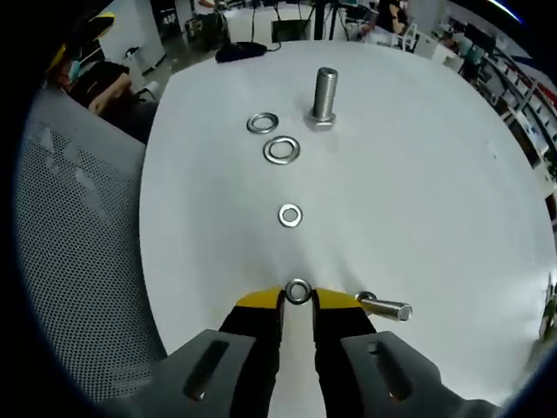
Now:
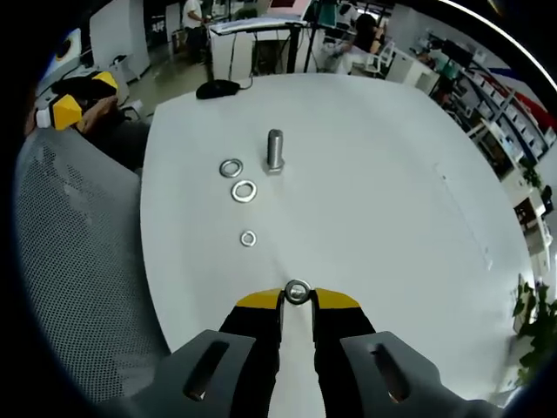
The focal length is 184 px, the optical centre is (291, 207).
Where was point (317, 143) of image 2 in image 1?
[366, 101]
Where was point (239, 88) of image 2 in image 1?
[266, 50]
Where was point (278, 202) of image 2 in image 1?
[330, 164]
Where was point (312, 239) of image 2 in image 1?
[378, 214]
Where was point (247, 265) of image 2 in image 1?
[289, 252]
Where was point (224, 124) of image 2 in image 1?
[251, 81]
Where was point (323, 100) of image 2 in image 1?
[362, 64]
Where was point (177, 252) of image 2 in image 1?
[186, 235]
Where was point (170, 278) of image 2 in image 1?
[174, 270]
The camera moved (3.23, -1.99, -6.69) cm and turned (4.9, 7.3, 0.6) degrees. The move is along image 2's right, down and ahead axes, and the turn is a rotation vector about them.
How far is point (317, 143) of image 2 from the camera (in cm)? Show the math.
Same point in image 1: (366, 101)
Lens distortion: too large to triangulate
Estimated depth: about 30.7 cm
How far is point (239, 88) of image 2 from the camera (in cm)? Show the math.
Same point in image 1: (266, 50)
Lens distortion: too large to triangulate
Estimated depth: about 37.5 cm
